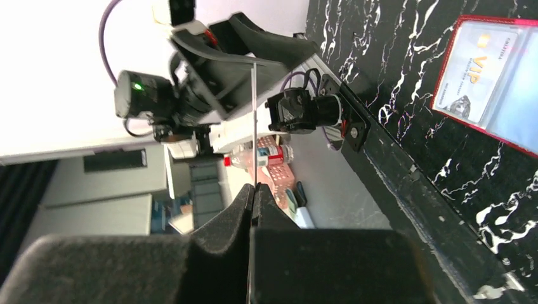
Q: What translation vector, in cm, points from the camera to the pale VIP credit card? Axes: x right, y down, z forward.
A: (20.8, -10.9, 26.2)
